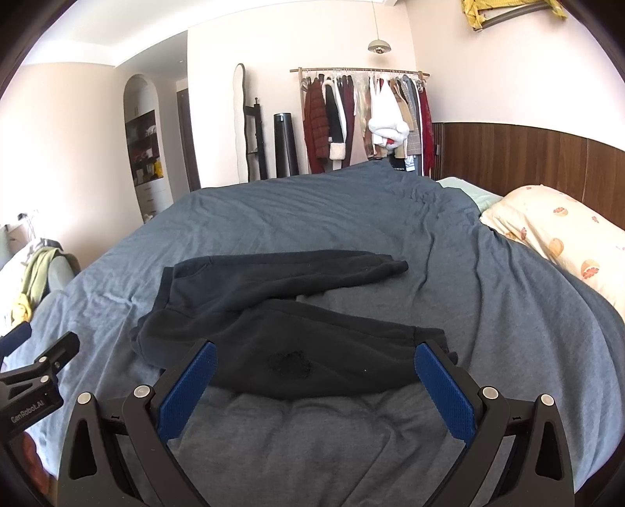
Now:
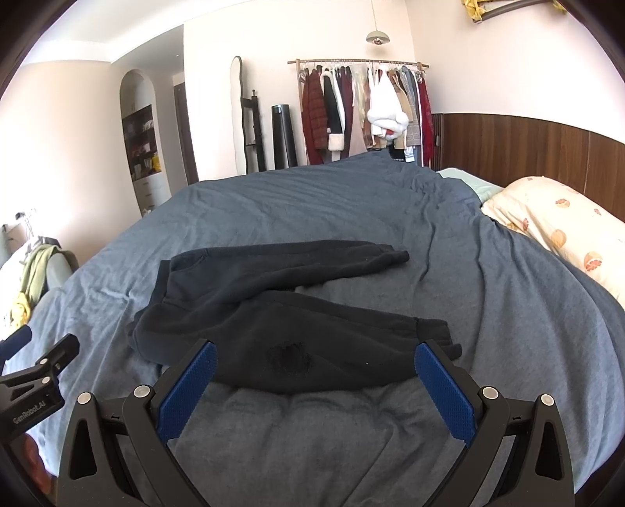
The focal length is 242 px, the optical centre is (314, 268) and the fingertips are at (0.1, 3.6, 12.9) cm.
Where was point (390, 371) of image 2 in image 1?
[388, 378]
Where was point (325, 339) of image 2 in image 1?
[325, 347]
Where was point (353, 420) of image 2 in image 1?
[352, 425]
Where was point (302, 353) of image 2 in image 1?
[302, 361]
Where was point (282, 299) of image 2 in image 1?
[284, 308]
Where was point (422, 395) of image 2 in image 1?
[419, 401]
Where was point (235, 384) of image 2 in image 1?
[237, 389]
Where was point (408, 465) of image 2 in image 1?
[405, 468]
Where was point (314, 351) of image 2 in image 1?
[314, 359]
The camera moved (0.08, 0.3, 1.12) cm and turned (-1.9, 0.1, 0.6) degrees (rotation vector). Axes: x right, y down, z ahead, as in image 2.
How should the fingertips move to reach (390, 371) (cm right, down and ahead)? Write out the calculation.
In image 1: (388, 378)
Lens distortion: too large to triangulate
Depth ≈ 25.2 cm
Right of the camera ≈ 8.8 cm
Down from the camera ≈ 11.9 cm
Offset = (right, down, depth) - fingertips = (8.8, 11.9, 25.2) - (0.1, 3.6, 12.9) = (8.7, 8.3, 12.3) cm
Would the fingertips close on that exact spot? no
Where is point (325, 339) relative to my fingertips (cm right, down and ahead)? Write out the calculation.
In image 1: (325, 347)
Lens distortion: small
With the camera's turn undone = (325, 347) rotated by (1.9, -0.1, -0.6) degrees = (325, 338)
Parallax in y = 338 - 339 = -1 px, too small to triangulate
Depth ≈ 30.2 cm
Right of the camera ≈ 1.3 cm
Down from the camera ≈ 9.2 cm
Offset = (right, down, depth) - fingertips = (1.3, 9.2, 30.2) - (0.1, 3.6, 12.9) = (1.2, 5.6, 17.3) cm
Would the fingertips close on that exact spot? no
